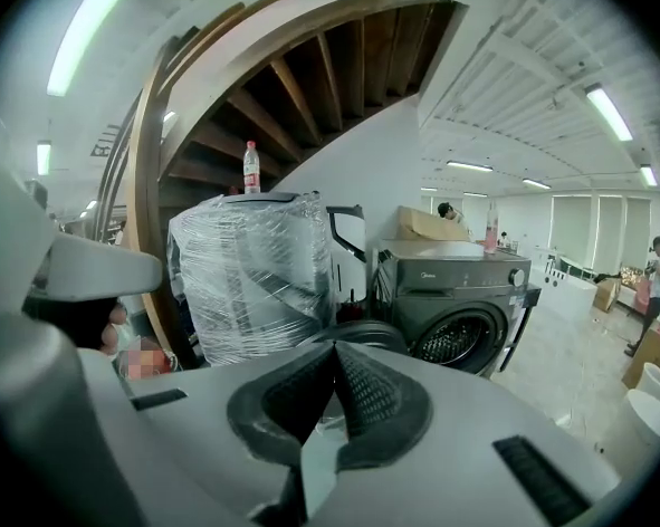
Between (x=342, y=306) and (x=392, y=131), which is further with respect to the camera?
(x=392, y=131)

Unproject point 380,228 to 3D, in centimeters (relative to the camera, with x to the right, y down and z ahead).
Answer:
(57.0, -39.9, 184.5)

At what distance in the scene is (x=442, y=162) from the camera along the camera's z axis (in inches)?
123.97

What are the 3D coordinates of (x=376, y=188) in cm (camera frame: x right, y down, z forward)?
(51.4, -83.0, 172.3)

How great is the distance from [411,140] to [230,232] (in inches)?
81.39

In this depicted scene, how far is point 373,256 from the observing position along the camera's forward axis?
5.128 ft

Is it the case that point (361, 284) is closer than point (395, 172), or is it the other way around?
point (361, 284)

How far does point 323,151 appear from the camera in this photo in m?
1.637

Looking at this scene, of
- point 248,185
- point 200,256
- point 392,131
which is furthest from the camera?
point 392,131

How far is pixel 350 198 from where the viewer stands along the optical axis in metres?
1.771

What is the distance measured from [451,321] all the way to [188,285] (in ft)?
3.468

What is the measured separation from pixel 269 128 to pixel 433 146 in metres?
3.438

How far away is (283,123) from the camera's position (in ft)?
3.617

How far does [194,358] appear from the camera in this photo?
971mm

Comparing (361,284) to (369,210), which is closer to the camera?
(361,284)

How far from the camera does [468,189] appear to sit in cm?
413.8

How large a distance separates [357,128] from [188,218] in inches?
72.51

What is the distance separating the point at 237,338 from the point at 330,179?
1.699 m

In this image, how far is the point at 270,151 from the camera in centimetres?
131.4

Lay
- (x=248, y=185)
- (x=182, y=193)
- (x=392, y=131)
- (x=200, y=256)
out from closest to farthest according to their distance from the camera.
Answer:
(x=200, y=256), (x=248, y=185), (x=182, y=193), (x=392, y=131)

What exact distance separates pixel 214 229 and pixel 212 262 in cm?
12.2

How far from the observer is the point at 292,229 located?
0.563 meters

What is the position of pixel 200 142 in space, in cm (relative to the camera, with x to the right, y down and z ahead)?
(-72.7, -66.9, 68.5)
